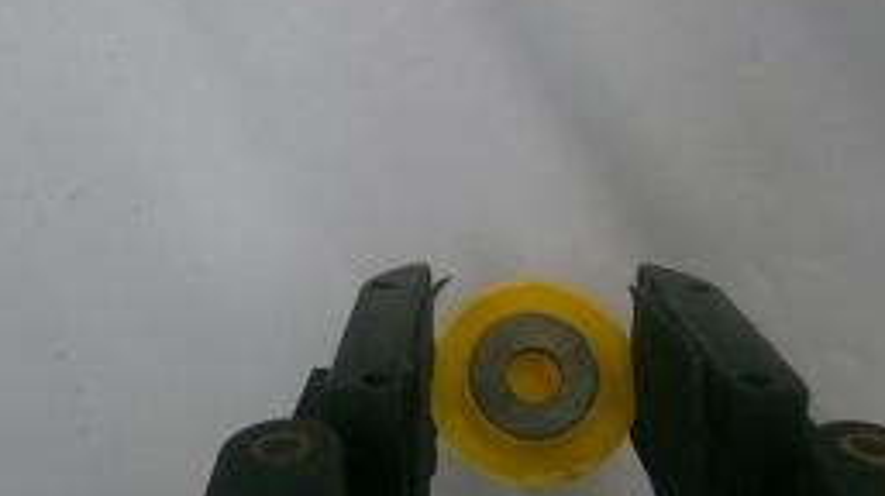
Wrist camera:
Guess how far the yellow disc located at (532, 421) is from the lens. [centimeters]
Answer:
approx. 9 cm
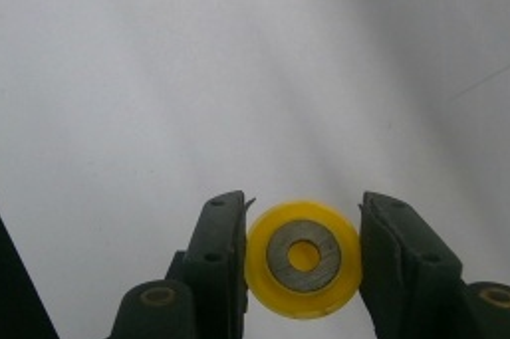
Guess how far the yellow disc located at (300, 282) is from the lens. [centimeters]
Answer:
approx. 9 cm
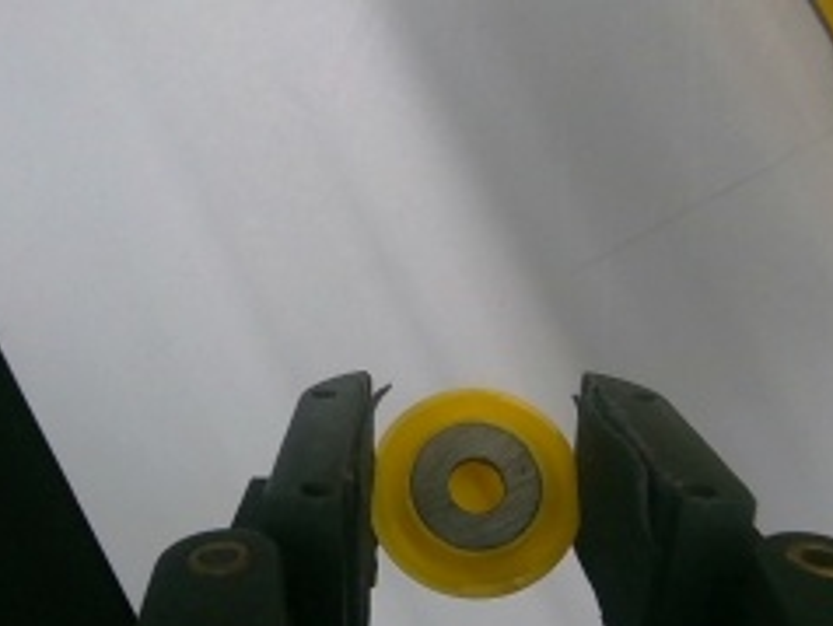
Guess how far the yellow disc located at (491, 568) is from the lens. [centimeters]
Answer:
approx. 9 cm
